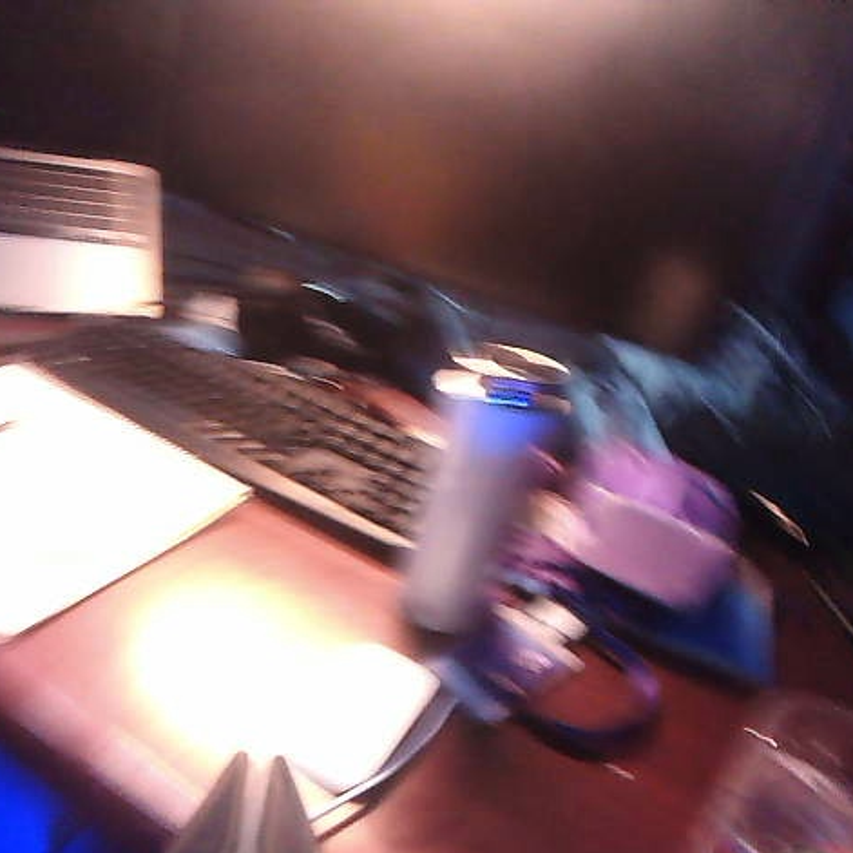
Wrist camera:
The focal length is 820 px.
gripper lateral delta to the white mouse @ [364, 714] = 2.1cm right
